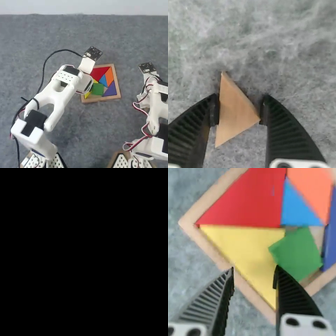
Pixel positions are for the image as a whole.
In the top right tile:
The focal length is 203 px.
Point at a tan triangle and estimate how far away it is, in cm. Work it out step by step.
Location: (232, 116)
Endpoints: (219, 109), (257, 112)
Size in the image = sqrt((257 - 219)**2 + (112 - 109)**2) = 38 px
True size ~ 2.1 cm
Distance = focal length * true size / size in the image = 203 * 2.1 / 38 = 11.2 cm
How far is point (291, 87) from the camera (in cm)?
11.6
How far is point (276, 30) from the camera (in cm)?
10.4
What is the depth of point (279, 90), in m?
0.117
